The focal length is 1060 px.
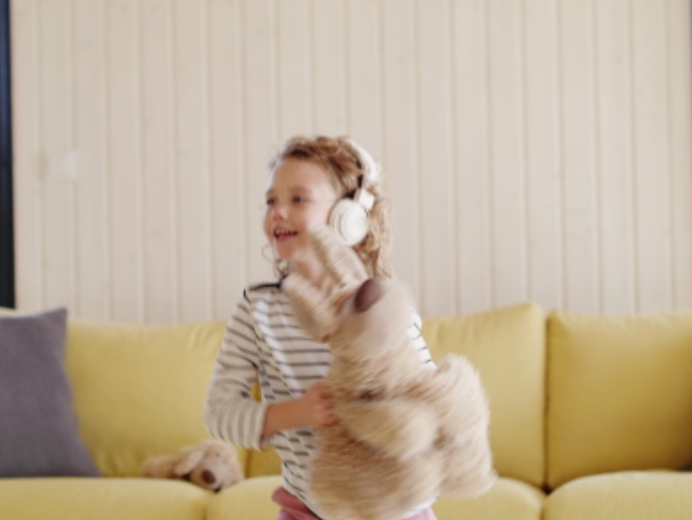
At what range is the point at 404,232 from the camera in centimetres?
349

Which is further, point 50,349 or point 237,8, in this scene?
point 237,8

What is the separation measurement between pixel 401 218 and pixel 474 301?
0.36m

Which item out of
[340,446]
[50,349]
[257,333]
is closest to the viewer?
[340,446]

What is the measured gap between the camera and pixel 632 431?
2817mm

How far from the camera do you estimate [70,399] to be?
2920 mm

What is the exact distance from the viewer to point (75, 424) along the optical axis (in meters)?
2.89

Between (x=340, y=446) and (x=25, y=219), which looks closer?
(x=340, y=446)

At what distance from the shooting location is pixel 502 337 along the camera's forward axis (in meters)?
2.96

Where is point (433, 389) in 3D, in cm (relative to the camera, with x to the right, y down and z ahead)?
(10, 15, 128)

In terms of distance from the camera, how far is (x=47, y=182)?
11.7 ft

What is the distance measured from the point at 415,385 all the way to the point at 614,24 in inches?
99.3

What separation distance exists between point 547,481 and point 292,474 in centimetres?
144

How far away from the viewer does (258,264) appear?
3.51m

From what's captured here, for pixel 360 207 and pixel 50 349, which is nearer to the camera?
pixel 360 207

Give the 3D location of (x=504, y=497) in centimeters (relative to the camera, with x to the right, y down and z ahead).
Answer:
(36, 54, 243)

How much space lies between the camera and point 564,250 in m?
3.47

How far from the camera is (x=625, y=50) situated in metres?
3.48

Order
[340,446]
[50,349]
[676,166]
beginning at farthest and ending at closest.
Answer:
[676,166] → [50,349] → [340,446]

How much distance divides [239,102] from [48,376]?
117cm

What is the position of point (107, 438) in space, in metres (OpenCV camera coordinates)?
(-0.67, 0.51, 2.99)

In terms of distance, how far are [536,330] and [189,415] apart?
100 cm

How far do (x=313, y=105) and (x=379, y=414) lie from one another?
2396mm
